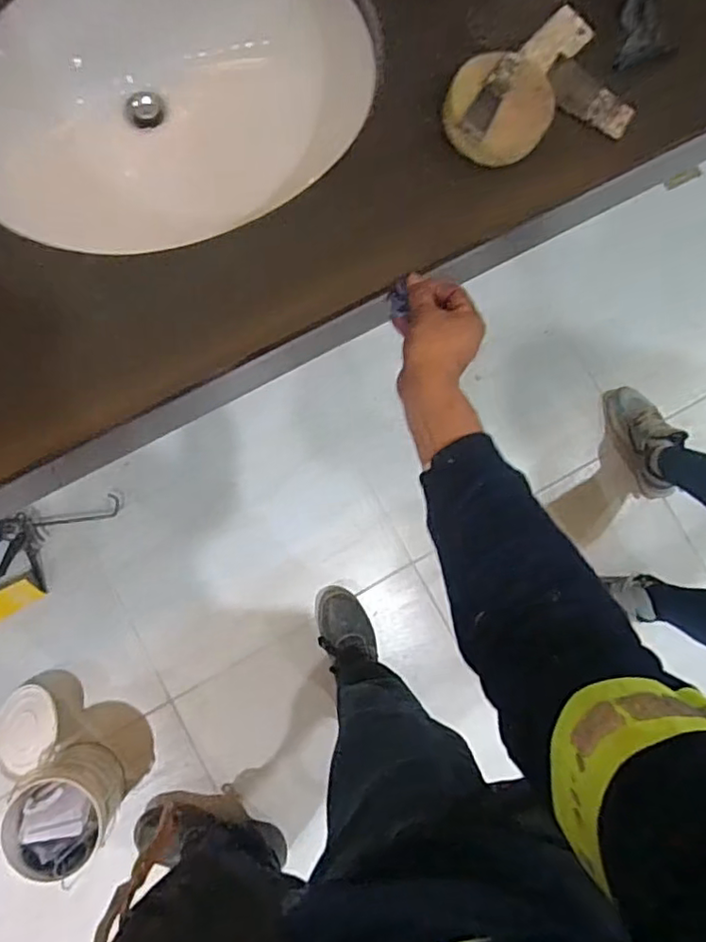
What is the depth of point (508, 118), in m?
0.573
